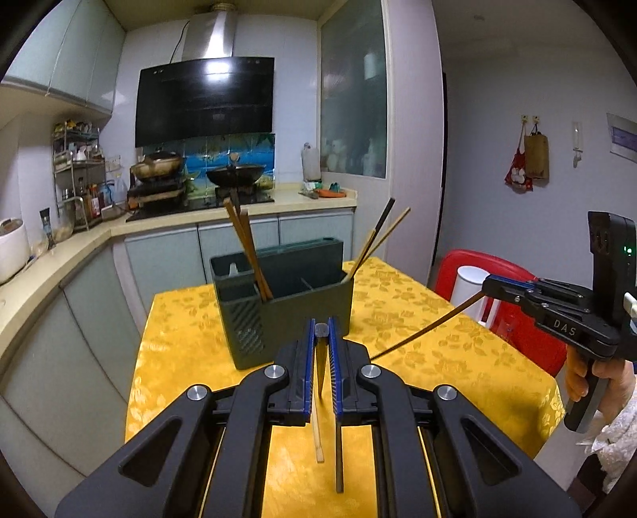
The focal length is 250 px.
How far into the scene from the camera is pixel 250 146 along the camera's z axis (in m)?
1.402

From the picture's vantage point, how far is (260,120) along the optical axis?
124.9 centimetres

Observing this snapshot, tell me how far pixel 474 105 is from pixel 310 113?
5.034 feet

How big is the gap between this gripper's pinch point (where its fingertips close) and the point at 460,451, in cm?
9.8

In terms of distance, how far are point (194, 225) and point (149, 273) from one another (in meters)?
0.325

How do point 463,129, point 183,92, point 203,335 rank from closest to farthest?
point 203,335
point 183,92
point 463,129

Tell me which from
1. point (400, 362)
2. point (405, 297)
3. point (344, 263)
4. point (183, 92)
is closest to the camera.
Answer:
point (400, 362)

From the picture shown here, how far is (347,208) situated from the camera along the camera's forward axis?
3.922 ft

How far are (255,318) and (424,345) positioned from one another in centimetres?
29.4

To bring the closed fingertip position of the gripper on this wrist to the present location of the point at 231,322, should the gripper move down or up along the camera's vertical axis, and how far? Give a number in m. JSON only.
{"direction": "down", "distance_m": 0.043}

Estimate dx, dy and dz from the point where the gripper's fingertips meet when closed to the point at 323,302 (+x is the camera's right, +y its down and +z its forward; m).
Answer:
(0.009, 0.022, 0.242)

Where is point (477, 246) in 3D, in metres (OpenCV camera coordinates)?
(1.485, -0.171, 1.949)

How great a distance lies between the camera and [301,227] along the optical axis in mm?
1146

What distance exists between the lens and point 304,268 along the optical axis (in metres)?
0.385

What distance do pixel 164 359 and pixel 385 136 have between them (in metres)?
1.039

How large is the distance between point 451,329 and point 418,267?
75.9 cm

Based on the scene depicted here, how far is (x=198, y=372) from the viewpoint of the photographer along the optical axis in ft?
1.086

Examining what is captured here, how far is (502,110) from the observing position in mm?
1302

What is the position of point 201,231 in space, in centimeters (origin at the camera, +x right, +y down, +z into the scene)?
(-50.6, -14.5, 97.4)

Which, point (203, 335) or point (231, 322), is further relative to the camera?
point (203, 335)

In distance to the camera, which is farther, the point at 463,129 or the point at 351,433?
the point at 463,129

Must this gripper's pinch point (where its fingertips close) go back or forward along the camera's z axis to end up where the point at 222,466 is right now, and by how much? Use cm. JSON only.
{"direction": "back", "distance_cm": 9.3}

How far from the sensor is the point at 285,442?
23.8cm

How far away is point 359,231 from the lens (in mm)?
1213

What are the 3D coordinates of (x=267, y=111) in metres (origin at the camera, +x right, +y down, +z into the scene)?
(-0.303, -0.913, 1.238)

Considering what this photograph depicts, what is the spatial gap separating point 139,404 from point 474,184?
2502 millimetres
